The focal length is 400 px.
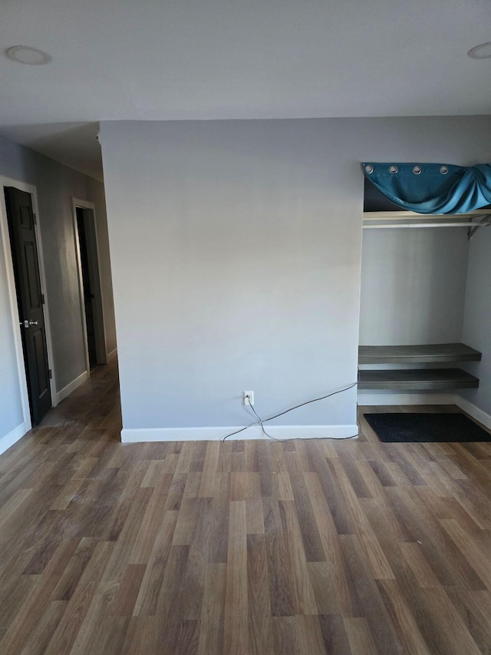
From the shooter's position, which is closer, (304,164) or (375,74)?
(375,74)

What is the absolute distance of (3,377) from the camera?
10.7 ft

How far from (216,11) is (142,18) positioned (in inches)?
12.1

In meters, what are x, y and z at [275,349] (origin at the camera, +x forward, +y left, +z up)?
(3.28, -0.25, -0.17)

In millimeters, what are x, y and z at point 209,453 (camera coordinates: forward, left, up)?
(3168, 280, -987)

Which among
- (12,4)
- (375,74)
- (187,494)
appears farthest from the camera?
(187,494)

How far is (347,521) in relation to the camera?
2334 millimetres

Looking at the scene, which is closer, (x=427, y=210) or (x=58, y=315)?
(x=427, y=210)

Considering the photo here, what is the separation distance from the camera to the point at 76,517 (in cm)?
242

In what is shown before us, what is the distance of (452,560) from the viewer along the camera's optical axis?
6.66ft

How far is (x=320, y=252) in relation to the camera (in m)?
3.15

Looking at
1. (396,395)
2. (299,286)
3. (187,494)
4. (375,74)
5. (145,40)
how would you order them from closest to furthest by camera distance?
(145,40) < (375,74) < (187,494) < (299,286) < (396,395)

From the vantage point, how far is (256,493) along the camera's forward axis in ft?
8.64

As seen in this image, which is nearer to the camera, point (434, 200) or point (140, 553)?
point (140, 553)

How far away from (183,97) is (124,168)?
30.1 inches

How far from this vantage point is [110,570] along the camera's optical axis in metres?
2.01

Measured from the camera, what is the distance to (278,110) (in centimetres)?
278

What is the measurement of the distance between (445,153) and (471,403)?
2201 millimetres

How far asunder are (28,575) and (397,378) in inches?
119

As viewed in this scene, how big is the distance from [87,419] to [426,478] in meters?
2.96

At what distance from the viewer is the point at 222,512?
2.45 m

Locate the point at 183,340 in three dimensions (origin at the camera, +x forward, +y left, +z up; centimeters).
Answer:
(325, 50, -11)

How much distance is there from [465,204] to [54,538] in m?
3.47
